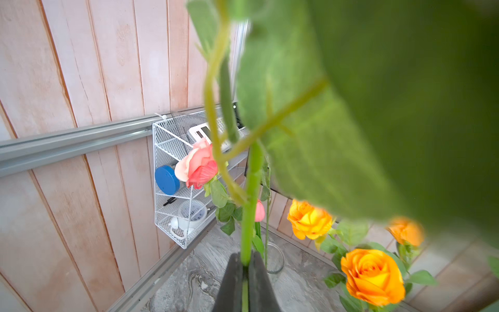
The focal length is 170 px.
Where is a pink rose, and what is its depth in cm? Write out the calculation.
Position in the image: (196, 169)
Opposite edges: (187, 154), (211, 178)
Span in pixels = sqrt((211 - 187)^2 + (178 - 154)^2) = 34 px
Real span: about 5.2 cm
Depth = focal length * real span / span in pixels = 170 * 5.2 / 34 = 26.0 cm
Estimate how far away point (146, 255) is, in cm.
53.6
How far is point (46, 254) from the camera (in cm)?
31.0
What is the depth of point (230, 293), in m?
0.065
